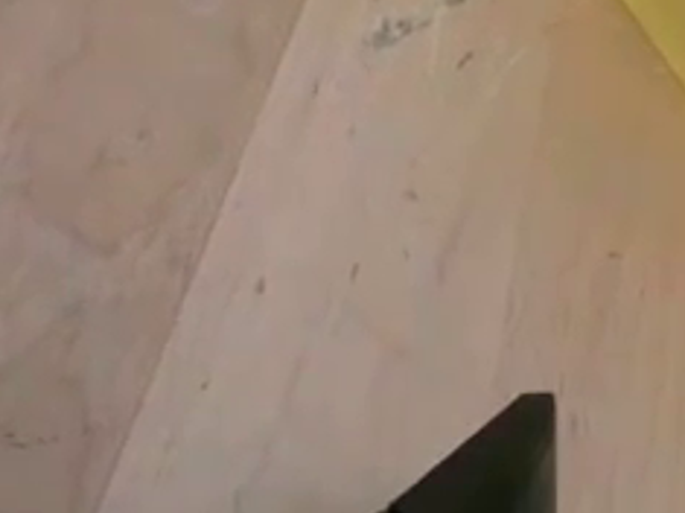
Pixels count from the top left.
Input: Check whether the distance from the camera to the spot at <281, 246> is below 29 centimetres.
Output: Yes
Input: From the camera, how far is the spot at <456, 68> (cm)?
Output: About 16.3 centimetres
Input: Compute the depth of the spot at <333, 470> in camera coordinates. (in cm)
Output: About 12.3 centimetres
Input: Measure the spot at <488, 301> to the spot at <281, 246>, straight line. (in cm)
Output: About 3.5 centimetres
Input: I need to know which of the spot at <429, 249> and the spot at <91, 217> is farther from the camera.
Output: The spot at <429, 249>
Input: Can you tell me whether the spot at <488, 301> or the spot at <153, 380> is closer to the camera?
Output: The spot at <153, 380>
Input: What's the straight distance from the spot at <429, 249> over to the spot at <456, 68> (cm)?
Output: About 3.7 centimetres
